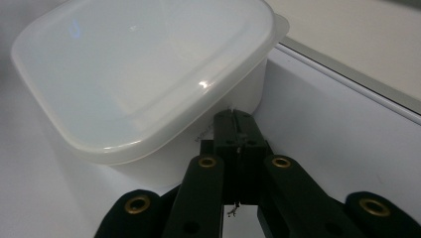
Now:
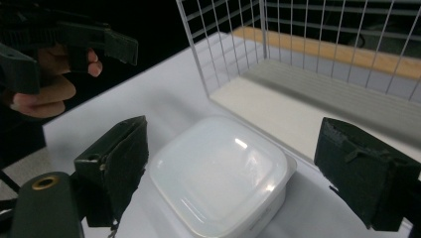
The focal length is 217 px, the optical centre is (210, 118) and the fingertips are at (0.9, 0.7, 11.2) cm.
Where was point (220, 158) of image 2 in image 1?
[144, 19]
